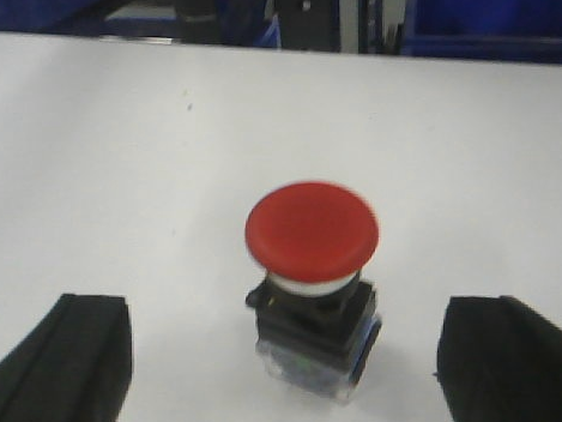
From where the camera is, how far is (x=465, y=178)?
0.867 feet

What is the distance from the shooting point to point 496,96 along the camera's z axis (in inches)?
12.17

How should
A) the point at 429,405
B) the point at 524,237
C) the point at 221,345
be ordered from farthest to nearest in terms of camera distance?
the point at 524,237, the point at 221,345, the point at 429,405

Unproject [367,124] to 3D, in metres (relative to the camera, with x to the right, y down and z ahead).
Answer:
(0.044, -0.045, 0.302)

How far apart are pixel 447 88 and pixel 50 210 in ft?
0.69

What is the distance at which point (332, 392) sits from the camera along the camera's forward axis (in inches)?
7.28

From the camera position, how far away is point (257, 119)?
1.031 feet

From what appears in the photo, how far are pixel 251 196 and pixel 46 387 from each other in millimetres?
186

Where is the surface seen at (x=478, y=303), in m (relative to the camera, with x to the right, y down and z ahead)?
(0.036, 0.017, 0.108)

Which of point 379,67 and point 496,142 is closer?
point 496,142

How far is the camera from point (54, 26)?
0.52 meters

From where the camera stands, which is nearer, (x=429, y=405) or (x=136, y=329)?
(x=429, y=405)

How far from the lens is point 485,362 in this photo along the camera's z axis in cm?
9.5

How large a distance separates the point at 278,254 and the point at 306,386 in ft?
0.22

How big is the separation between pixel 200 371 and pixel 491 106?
0.654ft

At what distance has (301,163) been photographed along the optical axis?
0.28 m

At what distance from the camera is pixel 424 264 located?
0.759ft

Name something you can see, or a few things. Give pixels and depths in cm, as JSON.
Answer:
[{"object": "red button", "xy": [312, 228], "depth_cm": 14.8}, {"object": "white table", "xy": [89, 127], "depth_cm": 32.5}]
